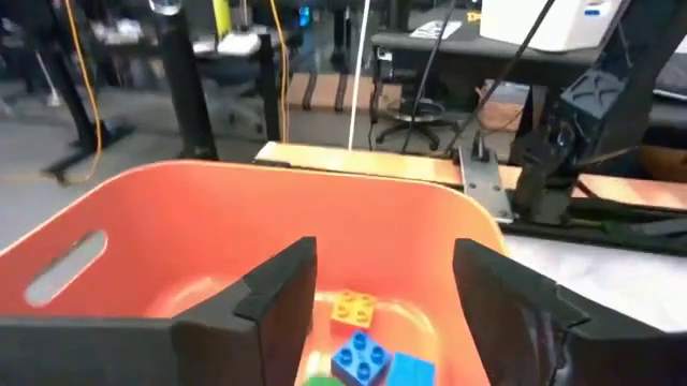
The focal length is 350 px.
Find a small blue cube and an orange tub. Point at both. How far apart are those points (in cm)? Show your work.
Small blue cube: at (411, 371), depth ≈ 22.3 cm
Orange tub: at (194, 219), depth ≈ 28.7 cm
Difference across the image ≈ 19.2 cm
Depth difference = 28.7 - 22.3 = 6.4 cm
Straight-line distance = sqrt(difference across the image^2 + depth difference^2) = sqrt(19.2^2 + 6.4^2) = 20.2 cm
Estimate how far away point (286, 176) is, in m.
0.265
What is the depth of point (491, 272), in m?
0.082
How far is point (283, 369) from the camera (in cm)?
7.6
